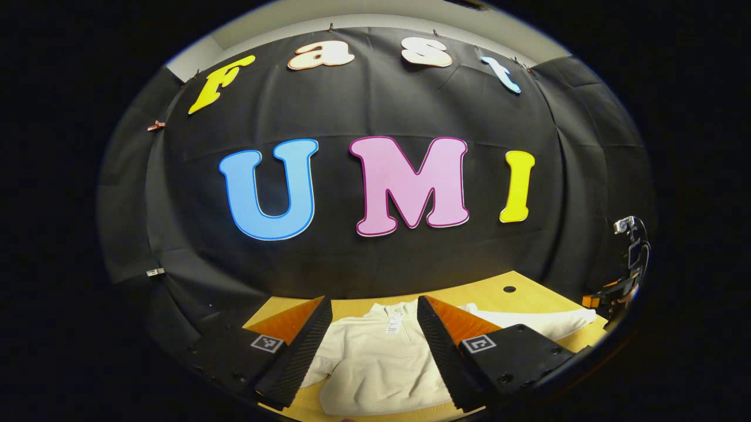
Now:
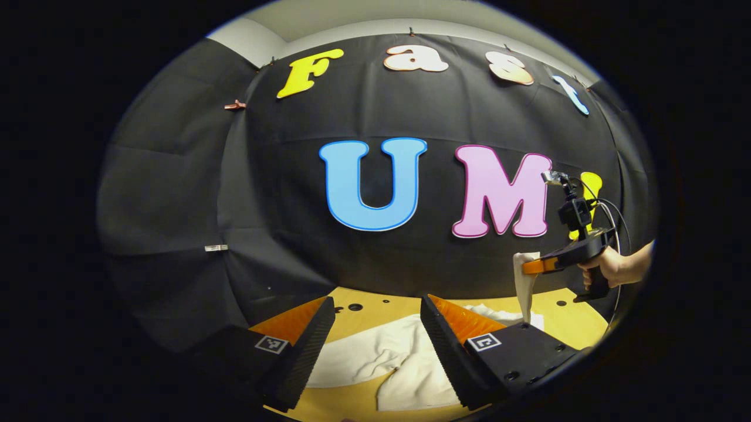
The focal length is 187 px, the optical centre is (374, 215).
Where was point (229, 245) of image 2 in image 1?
[164, 268]
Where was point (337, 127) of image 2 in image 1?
[234, 138]
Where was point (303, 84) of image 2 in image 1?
[210, 96]
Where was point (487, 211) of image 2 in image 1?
[393, 206]
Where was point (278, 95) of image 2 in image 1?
[189, 111]
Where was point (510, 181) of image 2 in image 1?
[416, 171]
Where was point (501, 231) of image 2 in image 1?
[413, 224]
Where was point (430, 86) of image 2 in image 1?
[330, 81]
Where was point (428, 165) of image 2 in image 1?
[323, 165]
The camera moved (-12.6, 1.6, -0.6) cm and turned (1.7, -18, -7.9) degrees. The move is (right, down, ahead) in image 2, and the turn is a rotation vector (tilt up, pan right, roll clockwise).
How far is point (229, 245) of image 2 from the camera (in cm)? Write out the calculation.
In image 1: (164, 268)
Lens distortion: too large to triangulate
Estimated depth ≈ 57.5 cm
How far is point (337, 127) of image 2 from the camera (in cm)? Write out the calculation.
In image 1: (234, 138)
Lens distortion: too large to triangulate
Estimated depth ≈ 56.5 cm
